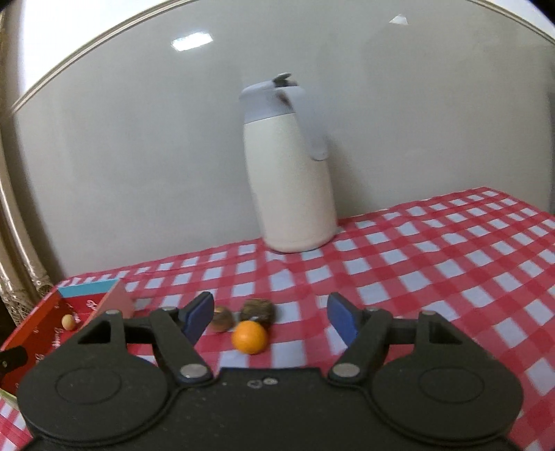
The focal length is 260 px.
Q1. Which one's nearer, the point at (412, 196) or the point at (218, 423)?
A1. the point at (218, 423)

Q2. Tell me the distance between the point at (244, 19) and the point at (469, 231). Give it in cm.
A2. 55.7 centimeters

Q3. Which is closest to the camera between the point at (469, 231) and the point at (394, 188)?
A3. the point at (469, 231)

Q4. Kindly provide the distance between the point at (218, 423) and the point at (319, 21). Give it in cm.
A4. 57.7 centimeters

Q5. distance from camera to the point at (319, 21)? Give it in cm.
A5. 37.3 centimeters

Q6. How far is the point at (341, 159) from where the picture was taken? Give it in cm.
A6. 48.0 centimeters

